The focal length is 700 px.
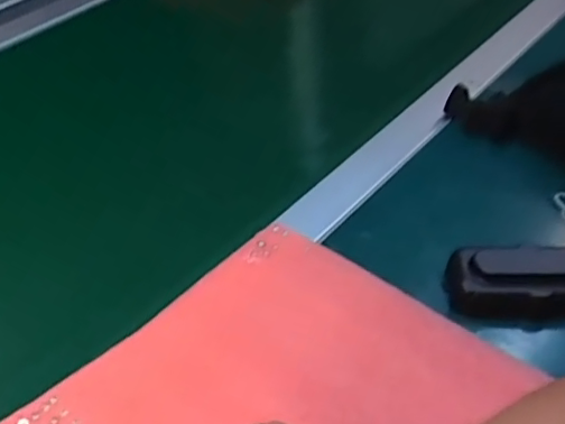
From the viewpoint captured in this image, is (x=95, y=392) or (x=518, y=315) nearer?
(x=95, y=392)

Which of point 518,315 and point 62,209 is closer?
point 518,315

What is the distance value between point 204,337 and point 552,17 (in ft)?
1.585

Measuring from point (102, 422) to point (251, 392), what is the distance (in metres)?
0.087

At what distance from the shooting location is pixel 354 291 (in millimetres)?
463

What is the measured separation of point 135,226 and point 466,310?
1172 mm

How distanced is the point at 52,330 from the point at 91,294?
4.76 inches

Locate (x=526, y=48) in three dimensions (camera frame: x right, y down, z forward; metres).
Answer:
(0.230, -0.154, 0.668)

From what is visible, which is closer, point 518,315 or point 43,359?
point 518,315

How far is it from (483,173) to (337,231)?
13.9 centimetres

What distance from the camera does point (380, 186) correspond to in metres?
0.541

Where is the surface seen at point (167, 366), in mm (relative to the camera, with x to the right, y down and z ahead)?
(-69, 93, 424)

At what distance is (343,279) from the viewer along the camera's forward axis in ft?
1.541

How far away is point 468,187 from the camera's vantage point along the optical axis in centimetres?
55.2

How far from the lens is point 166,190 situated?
148.7 centimetres

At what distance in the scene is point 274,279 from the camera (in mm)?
470

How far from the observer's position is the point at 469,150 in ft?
1.919

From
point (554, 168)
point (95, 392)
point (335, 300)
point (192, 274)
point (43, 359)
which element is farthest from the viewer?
point (192, 274)

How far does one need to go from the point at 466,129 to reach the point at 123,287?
1.190 m

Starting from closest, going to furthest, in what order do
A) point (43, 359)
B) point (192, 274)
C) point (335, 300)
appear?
point (335, 300) → point (43, 359) → point (192, 274)

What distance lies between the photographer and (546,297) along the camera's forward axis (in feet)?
1.494

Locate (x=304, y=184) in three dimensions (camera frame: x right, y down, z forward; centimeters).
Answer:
(5.4, -6.8, 175.3)

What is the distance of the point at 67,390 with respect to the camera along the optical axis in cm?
41.6
